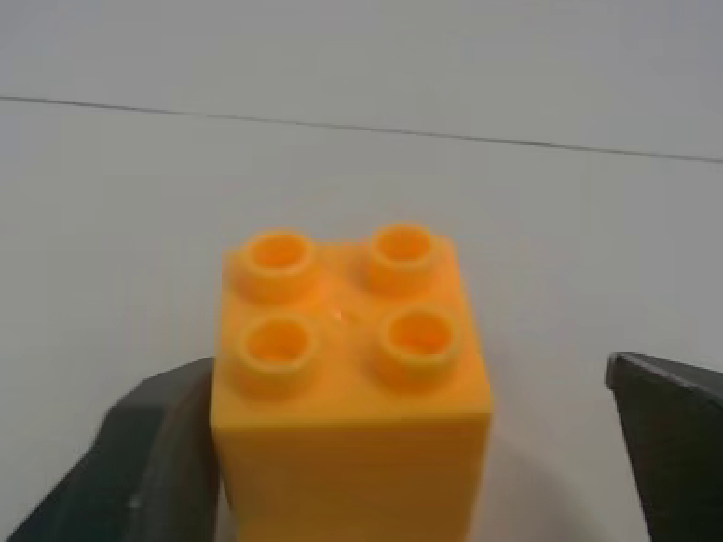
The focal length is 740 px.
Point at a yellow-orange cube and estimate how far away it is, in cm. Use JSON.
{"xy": [349, 406], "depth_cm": 8.1}
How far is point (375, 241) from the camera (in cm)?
9.6
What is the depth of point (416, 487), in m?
0.09
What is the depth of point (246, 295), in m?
0.09
